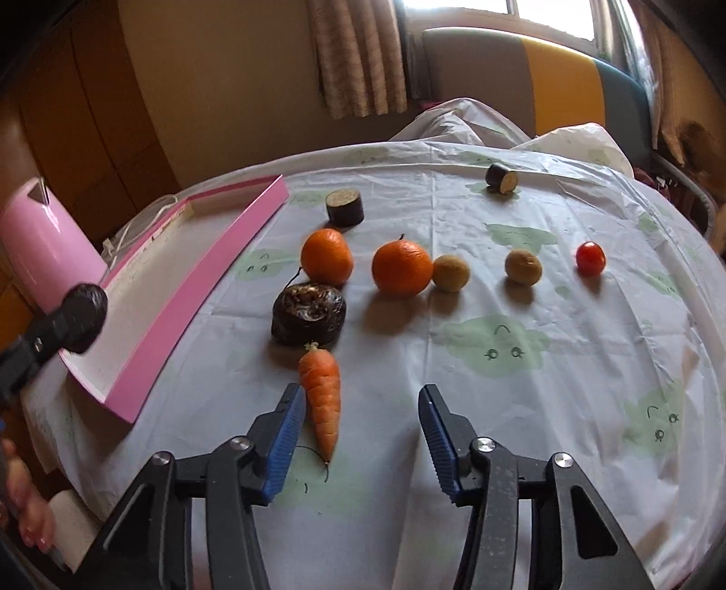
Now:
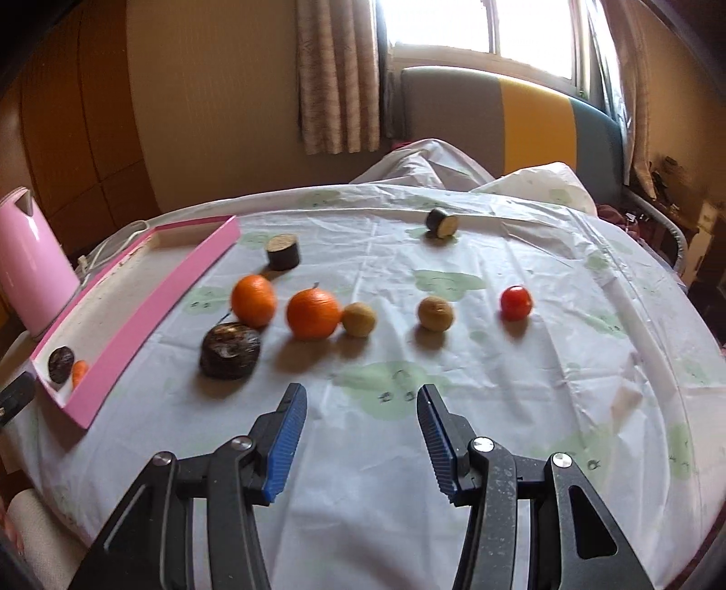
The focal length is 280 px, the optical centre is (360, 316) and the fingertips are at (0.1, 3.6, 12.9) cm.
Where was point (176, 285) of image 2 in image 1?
[224, 252]
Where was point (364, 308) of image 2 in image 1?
[457, 260]
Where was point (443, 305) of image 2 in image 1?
[532, 258]
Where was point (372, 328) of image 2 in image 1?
[466, 281]
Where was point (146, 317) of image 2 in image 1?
[193, 290]
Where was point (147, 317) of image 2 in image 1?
[193, 289]
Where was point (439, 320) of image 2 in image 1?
[530, 273]
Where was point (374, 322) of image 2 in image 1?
[468, 275]
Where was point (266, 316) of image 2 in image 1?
[345, 273]
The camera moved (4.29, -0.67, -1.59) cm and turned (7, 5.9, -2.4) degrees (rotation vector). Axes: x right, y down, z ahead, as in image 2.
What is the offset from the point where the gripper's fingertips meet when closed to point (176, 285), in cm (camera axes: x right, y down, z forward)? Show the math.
Same point in image 1: (224, 252)
Lens distortion: too large to triangulate
Depth by eye ≈ 23.4 cm
Right of the camera ≈ -18.4 cm
Down from the camera ≈ -3.2 cm
From the fingertips = (right, down, depth) − fingertips = (-18.4, -3.2, 23.4) − (0.1, 3.6, 12.9) = (-18.5, -6.8, 10.5) cm
Between the fingers? no
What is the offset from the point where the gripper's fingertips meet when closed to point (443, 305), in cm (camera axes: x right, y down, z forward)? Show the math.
Same point in image 1: (532, 258)
Lens distortion: too large to triangulate
Depth by eye ≈ 19.5 cm
Right of the camera = (x − centre x) × depth ÷ focal length = (443 − 360) × 19.5 ÷ 280 = 5.8 cm
Down from the camera = (y − centre y) × depth ÷ focal length = (305 − 316) × 19.5 ÷ 280 = -0.8 cm
From the fingertips = (right, down, depth) − fingertips = (5.8, -0.8, 19.5) − (0.1, 3.6, 12.9) = (5.7, -4.4, 6.6) cm
Between the fingers? no
